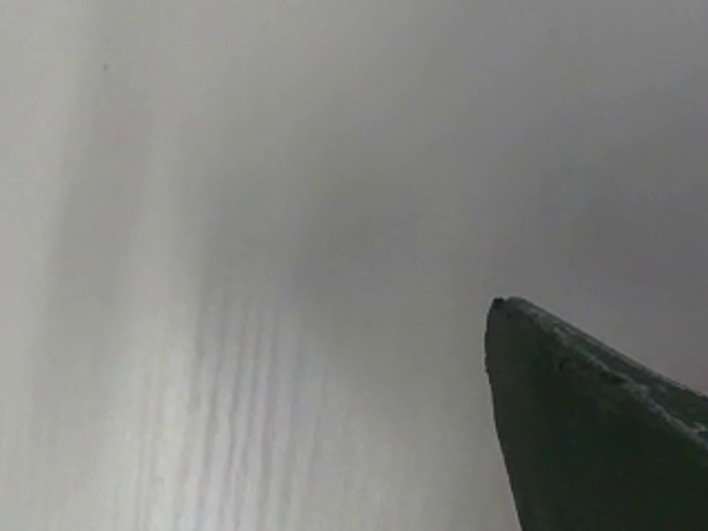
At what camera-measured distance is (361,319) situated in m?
0.181

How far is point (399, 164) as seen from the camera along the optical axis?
178 millimetres

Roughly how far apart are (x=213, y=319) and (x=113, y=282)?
2.6cm

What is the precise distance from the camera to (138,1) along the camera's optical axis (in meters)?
0.202

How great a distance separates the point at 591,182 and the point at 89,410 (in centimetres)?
11.4

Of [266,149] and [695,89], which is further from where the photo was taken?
[266,149]

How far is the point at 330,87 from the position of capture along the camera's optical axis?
184 millimetres

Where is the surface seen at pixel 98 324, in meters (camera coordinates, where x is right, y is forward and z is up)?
(-0.056, 0.205, -0.013)

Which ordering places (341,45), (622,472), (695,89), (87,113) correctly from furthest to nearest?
(87,113)
(341,45)
(695,89)
(622,472)

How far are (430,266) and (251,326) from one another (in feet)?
0.127

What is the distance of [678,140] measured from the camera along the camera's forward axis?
16.0 cm

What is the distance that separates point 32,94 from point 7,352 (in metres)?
0.060

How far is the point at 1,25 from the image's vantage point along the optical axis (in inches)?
8.58

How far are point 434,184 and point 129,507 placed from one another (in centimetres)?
9.3

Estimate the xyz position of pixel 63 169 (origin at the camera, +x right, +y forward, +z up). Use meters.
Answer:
(-0.066, 0.210, 0.022)

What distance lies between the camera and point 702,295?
15.9cm

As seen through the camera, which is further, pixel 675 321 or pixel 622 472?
pixel 675 321

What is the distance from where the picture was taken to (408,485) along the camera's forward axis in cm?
17.7

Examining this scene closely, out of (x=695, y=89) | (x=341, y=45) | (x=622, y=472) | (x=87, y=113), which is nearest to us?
(x=622, y=472)

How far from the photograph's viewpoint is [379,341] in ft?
0.589

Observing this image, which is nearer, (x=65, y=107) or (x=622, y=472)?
(x=622, y=472)

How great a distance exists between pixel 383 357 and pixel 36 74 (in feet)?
0.346

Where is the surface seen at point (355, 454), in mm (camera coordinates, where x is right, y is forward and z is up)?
(-1, 181, -34)
